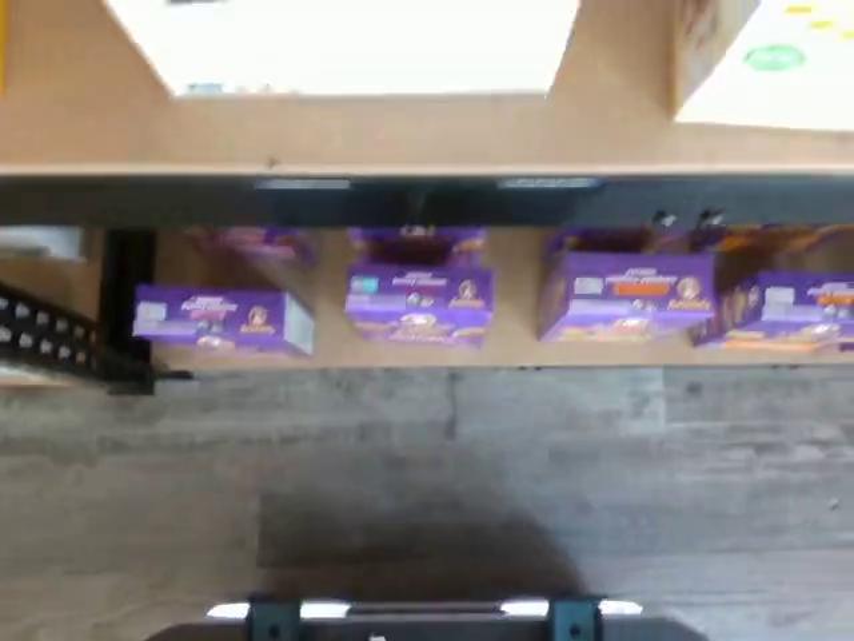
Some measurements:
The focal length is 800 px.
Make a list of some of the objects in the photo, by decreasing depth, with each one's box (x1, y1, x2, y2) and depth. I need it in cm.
white box: [0, 226, 85, 260], 91.1 cm
purple snack box: [200, 227, 318, 266], 89.2 cm
purple snack box: [348, 227, 487, 266], 85.6 cm
purple snack box: [691, 271, 854, 351], 76.1 cm
purple snack box: [346, 264, 494, 347], 75.7 cm
purple snack box: [539, 252, 714, 342], 75.3 cm
purple snack box: [133, 286, 315, 357], 75.3 cm
white box: [104, 0, 579, 96], 26.7 cm
white box: [675, 0, 854, 131], 25.4 cm

